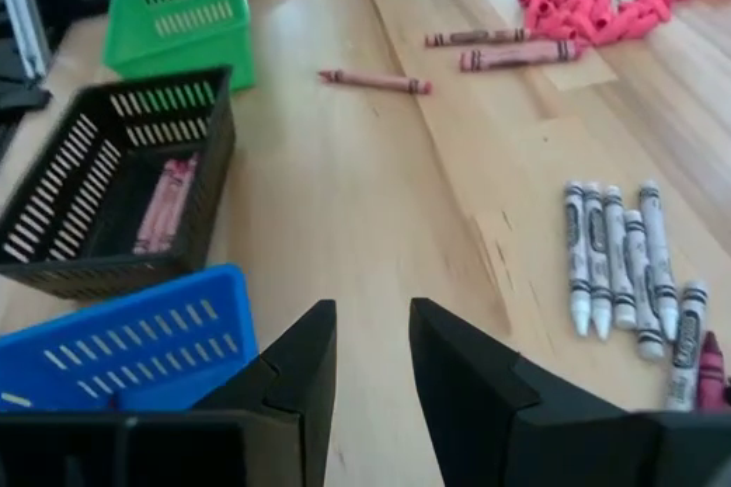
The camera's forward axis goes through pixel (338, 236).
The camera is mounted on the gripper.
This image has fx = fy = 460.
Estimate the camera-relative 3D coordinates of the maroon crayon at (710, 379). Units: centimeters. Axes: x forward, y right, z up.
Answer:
(17.7, 14.8, -5.6)
